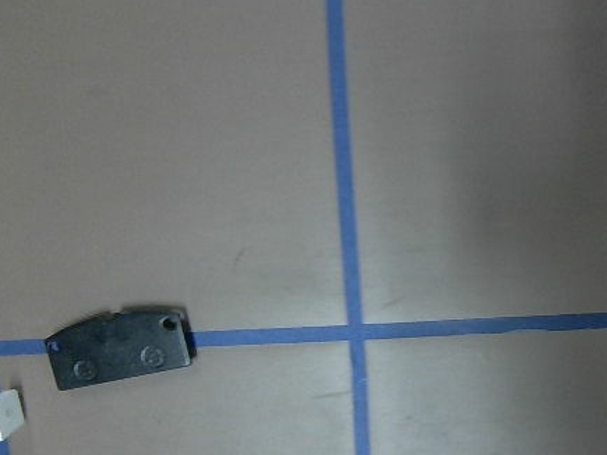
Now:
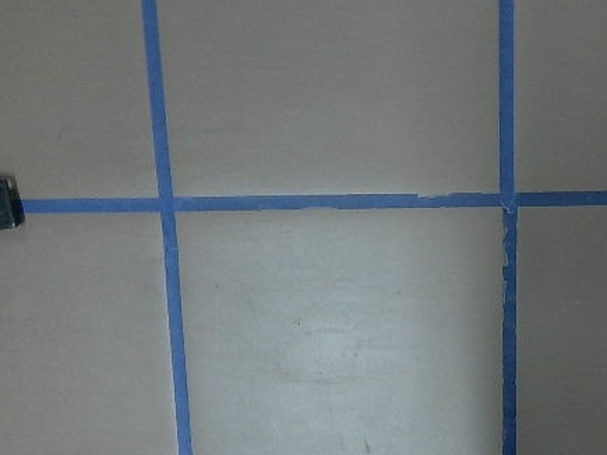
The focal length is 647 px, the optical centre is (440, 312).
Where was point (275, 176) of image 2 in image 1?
[481, 299]
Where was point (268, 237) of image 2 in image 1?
[471, 365]
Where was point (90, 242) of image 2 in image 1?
[271, 376]
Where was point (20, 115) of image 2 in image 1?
[191, 239]
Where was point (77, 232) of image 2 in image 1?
[257, 365]
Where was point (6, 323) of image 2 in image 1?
out of view
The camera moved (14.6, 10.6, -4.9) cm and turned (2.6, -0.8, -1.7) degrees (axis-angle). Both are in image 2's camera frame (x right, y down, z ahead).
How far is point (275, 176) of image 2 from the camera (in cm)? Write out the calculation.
Same point in image 1: (481, 299)
Lens distortion: small
Without the rotation = (481, 299) rotated by (-2.6, 0.8, 1.7) degrees = (490, 330)
Disparity in x = 490 - 275 = 215 px
Pixels from centre = 490 - 440 = 50 px
Depth = (focal length * move right - pixels from centre * move ahead) / disparity = (647 * 14.6 - 50 * (-4.9)) / 215 = (9446.2 - (-245)) / 215 = 9691.2 / 215 = 45.1 cm
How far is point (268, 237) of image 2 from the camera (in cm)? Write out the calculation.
Same point in image 1: (471, 365)
Lens distortion: small
Without the rotation = (471, 365) rotated by (-2.6, 0.8, 1.7) degrees = (478, 396)
Disparity in x = 478 - 268 = 210 px
Pixels from centre = 478 - 440 = 38 px
Depth = (focal length * move right - pixels from centre * move ahead) / disparity = (647 * 14.6 - 38 * (-4.9)) / 210 = (9446.2 - (-186.2)) / 210 = 9632.4 / 210 = 45.9 cm
